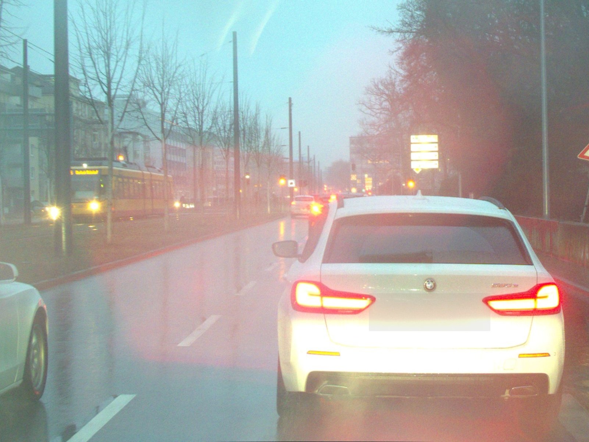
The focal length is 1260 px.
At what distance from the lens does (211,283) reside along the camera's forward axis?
7195mm

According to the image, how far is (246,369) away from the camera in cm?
713

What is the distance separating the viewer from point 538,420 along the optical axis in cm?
701

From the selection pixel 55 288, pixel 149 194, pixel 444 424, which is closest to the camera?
pixel 444 424

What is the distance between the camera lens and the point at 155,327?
7.48 meters

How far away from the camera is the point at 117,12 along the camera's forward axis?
16.8 m

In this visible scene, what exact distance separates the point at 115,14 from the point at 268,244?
33.7ft

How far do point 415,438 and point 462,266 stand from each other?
99 centimetres

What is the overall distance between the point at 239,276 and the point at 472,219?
54.1 inches

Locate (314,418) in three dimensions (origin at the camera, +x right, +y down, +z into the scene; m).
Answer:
(0.11, 1.10, 7.05)

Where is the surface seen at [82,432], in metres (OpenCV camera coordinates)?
(-1.32, 1.31, 7.90)

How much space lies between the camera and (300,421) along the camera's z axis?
707cm

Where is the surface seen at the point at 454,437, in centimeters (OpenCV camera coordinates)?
(89, 119, 699)

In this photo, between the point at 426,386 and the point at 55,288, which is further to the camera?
the point at 55,288

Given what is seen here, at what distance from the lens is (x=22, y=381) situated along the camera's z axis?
8449 mm

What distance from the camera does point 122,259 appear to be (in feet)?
85.7

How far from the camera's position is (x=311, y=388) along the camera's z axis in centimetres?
711

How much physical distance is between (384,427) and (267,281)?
1047 mm

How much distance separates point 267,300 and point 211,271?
0.36 meters

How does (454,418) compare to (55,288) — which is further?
(55,288)

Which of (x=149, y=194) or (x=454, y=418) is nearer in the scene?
(x=454, y=418)

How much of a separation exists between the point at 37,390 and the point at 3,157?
13904mm

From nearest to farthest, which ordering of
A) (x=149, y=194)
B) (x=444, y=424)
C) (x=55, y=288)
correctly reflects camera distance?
(x=444, y=424) < (x=149, y=194) < (x=55, y=288)
